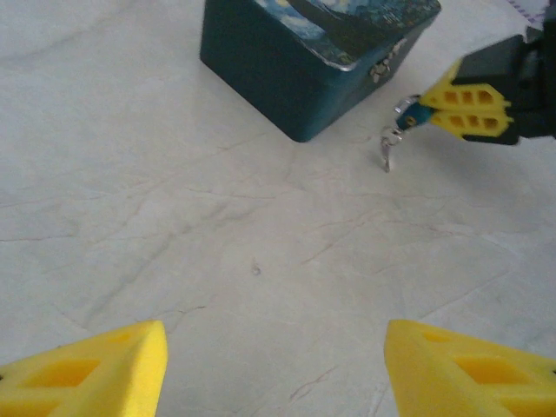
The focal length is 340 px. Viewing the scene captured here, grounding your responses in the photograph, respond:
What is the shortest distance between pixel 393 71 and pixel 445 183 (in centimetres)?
12.0

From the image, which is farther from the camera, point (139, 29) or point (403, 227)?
point (139, 29)

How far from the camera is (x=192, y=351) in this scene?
0.578 ft

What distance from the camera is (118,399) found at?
6.7 cm

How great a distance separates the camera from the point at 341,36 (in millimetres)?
226

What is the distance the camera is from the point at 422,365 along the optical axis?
0.240 feet

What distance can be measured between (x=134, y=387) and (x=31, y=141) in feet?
0.65

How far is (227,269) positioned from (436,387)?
14.8 cm

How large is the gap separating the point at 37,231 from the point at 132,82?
0.13 m

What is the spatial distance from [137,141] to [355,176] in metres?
0.16

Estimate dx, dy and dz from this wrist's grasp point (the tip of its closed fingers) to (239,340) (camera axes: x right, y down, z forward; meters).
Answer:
(-0.019, 0.036, 0.092)

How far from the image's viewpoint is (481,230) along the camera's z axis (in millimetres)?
276

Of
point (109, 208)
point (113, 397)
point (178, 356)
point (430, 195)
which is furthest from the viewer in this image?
point (430, 195)

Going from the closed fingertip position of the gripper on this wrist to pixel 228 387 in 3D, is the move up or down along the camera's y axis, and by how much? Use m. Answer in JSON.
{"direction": "down", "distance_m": 0.055}

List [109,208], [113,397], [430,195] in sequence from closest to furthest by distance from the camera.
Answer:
[113,397] < [109,208] < [430,195]

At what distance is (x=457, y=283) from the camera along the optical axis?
243mm

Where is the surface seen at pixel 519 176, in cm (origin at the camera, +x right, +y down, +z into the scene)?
(23.8, -3.2, 32.6)

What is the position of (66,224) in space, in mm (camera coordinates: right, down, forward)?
(-117, 8, 191)

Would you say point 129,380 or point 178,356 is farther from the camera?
point 178,356

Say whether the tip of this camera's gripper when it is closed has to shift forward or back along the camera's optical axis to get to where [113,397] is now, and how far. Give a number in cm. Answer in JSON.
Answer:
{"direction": "back", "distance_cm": 2.8}

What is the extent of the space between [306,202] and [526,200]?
22.2 centimetres

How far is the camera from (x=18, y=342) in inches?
6.23

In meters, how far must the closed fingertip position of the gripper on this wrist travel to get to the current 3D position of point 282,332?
0.11

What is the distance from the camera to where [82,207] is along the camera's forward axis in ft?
0.65

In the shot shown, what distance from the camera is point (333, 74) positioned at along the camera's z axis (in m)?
0.21

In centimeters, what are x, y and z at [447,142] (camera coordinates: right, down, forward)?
(16.6, -6.4, 32.2)

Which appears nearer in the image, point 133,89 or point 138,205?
point 138,205
